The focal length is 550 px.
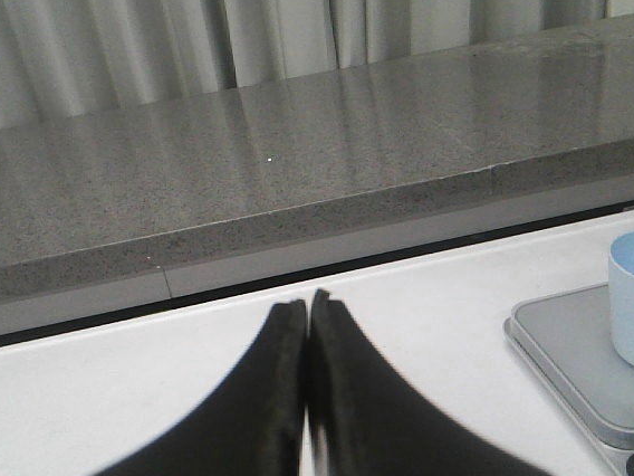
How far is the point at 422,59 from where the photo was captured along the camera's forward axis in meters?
1.104

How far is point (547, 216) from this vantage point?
650mm

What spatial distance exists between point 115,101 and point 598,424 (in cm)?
105.8

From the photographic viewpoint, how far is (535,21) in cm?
117.5

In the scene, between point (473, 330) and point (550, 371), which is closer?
point (550, 371)

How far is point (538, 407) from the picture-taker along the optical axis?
433mm

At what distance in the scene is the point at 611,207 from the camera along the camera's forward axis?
26.10 inches

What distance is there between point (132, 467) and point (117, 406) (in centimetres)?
47.9

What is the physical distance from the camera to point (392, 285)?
596mm

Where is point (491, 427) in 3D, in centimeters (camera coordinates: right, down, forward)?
(13.1, 14.2, 42.5)

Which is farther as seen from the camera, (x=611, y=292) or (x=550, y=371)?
(x=550, y=371)

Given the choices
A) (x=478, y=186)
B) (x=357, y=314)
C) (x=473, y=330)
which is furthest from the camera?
(x=478, y=186)

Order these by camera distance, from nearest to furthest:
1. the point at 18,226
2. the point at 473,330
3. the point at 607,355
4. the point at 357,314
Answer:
the point at 607,355
the point at 473,330
the point at 357,314
the point at 18,226

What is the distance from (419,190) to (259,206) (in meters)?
0.173

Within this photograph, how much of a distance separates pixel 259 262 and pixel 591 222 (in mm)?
388

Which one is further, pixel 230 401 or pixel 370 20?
pixel 370 20

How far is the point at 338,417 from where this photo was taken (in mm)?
78

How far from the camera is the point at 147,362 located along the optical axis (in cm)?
54.3

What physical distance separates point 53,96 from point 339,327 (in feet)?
3.787

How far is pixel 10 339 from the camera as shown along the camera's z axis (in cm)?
60.0

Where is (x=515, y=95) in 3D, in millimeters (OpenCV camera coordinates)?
(289, -208, 799)

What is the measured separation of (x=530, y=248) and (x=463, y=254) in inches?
2.85

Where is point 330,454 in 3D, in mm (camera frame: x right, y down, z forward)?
(2, 32, 83)
